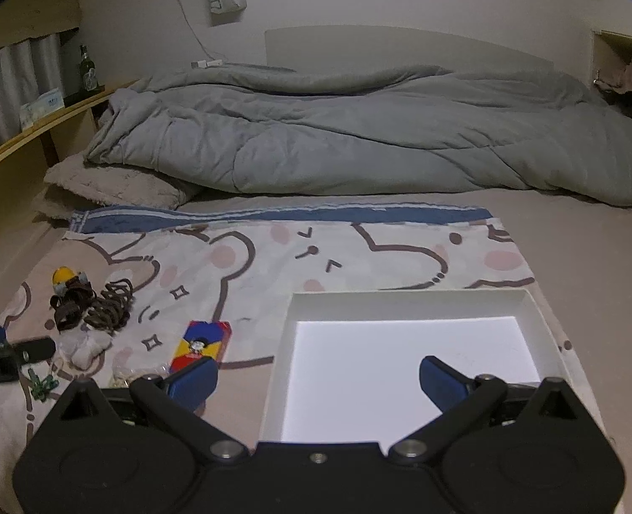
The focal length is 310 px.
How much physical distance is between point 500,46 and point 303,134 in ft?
2.982

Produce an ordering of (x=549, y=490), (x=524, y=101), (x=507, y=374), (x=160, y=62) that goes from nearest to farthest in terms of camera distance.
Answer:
(x=549, y=490)
(x=507, y=374)
(x=524, y=101)
(x=160, y=62)

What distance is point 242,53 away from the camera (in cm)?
98.4

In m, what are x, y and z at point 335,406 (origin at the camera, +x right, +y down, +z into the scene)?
(0.020, 0.157, 0.303)

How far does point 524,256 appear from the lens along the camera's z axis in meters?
0.483

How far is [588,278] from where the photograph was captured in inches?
16.53

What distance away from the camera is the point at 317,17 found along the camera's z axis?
892mm

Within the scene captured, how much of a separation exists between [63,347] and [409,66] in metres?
1.145

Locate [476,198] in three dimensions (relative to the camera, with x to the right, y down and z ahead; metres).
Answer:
(0.370, -0.142, 0.648)

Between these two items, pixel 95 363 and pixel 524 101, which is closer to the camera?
pixel 95 363

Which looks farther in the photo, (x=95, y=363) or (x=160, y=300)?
(x=160, y=300)

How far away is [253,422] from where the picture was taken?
29.4 cm

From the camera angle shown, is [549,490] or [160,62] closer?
[549,490]

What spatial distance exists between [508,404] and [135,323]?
488 millimetres

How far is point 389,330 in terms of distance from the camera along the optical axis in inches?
14.95

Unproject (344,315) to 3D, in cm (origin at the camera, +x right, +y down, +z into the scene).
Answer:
(3.6, 7.5, 39.4)

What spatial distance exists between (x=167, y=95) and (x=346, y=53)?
0.630 meters

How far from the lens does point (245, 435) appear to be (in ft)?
0.925

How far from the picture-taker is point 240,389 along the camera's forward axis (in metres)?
0.328

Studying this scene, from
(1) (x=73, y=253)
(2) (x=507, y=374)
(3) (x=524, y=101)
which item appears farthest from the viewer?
(3) (x=524, y=101)

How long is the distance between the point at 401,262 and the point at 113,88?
1204 mm

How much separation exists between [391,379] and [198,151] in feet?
2.029

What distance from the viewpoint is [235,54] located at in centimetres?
98.6
